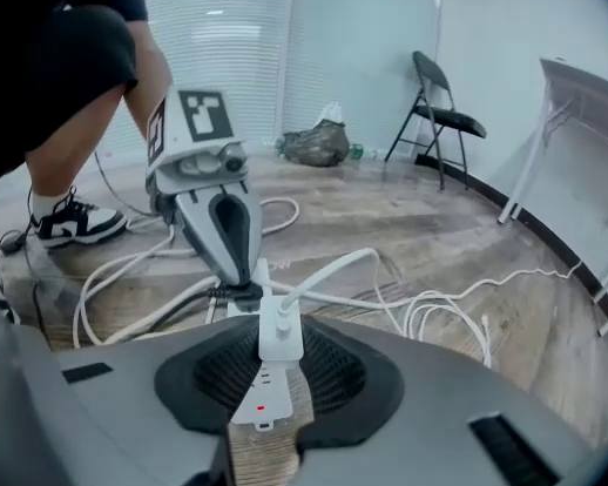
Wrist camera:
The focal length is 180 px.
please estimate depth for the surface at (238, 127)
The estimated depth of the surface at (238, 127) from the camera is 15.7 cm.

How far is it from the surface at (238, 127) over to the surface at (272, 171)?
The estimated distance from the surface at (272, 171) to the surface at (238, 127) is 53.2 cm.

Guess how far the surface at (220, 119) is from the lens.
The range from the camera to the surface at (220, 119) is 13.9 cm.

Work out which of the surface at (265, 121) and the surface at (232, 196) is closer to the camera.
In this photo, of the surface at (265, 121) and the surface at (232, 196), the one closer to the camera is the surface at (232, 196).

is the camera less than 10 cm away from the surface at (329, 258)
Nope.

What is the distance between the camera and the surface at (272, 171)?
The surface at (272, 171) lies at roughly 66.2 cm from the camera.

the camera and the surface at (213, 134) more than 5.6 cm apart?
Yep.

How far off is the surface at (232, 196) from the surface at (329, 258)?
Taking depth into account, the surface at (329, 258) and the surface at (232, 196) are 21.4 cm apart.

